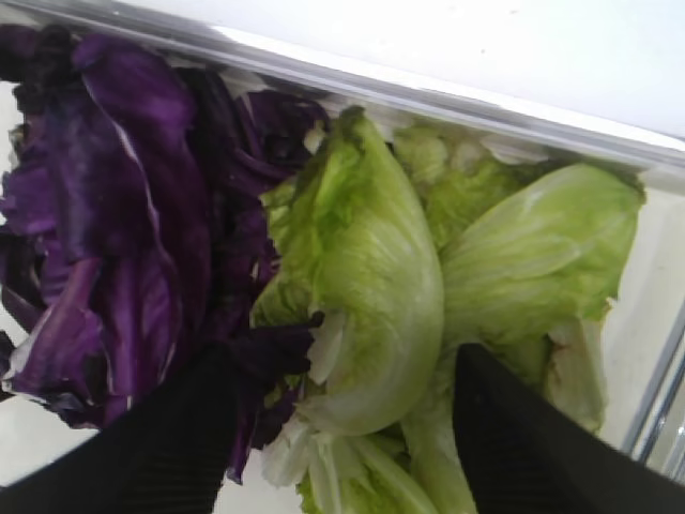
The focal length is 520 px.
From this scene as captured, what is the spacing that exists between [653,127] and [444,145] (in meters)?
0.059

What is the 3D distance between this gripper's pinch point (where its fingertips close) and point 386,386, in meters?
0.022

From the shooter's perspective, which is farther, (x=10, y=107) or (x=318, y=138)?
(x=10, y=107)

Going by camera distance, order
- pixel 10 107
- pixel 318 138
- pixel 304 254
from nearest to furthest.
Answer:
1. pixel 304 254
2. pixel 318 138
3. pixel 10 107

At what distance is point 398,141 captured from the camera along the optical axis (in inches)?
5.83

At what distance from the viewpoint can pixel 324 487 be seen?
0.506ft

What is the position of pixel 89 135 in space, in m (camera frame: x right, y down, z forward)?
(-0.064, -0.026, 0.131)

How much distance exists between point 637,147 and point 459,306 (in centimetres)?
6.2

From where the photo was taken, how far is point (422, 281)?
130 mm

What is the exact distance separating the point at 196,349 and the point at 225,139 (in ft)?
0.203

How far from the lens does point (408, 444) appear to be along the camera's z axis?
14.8cm

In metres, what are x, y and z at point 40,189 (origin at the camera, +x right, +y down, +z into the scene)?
(-0.087, -0.015, 0.150)

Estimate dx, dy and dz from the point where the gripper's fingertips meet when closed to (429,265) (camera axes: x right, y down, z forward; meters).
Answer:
(0.021, -0.027, 0.010)

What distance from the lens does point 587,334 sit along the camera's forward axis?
128 millimetres

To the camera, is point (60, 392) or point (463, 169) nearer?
point (463, 169)

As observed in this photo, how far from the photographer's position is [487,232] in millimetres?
124

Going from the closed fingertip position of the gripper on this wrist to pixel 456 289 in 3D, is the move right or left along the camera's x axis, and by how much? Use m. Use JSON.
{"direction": "right", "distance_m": 0.028}

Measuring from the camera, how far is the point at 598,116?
5.86 inches

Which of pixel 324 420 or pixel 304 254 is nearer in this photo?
pixel 304 254

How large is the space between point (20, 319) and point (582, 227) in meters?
0.164

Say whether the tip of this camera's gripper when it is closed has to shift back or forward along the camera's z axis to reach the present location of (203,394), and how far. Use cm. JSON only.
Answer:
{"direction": "back", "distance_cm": 2.7}

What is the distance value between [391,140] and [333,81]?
23 mm

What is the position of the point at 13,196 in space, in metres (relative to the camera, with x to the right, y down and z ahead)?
(-0.097, -0.013, 0.154)

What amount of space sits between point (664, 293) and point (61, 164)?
169mm

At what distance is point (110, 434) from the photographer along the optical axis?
81mm

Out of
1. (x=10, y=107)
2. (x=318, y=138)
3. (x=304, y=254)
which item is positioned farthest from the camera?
(x=10, y=107)

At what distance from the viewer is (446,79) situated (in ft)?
0.503
